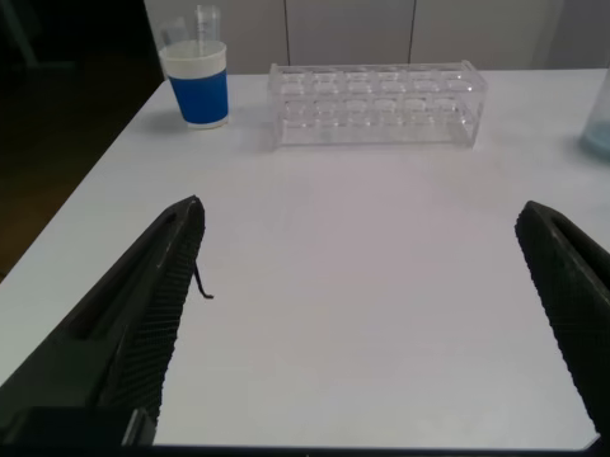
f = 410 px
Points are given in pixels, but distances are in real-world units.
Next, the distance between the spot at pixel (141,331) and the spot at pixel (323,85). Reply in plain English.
Estimated: 43.1 cm.

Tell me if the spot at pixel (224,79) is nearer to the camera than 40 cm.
no

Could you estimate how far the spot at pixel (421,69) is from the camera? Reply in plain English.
I'd estimate 48.7 cm.

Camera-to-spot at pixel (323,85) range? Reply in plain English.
46.7 cm, roughly.

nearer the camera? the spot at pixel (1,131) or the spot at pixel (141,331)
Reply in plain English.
The spot at pixel (141,331) is in front.

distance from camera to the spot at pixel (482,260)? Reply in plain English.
I'd estimate 33.5 cm.

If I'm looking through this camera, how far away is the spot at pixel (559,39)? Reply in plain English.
About 120.5 cm from the camera.

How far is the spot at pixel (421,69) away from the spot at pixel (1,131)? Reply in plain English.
247.3 cm or so.

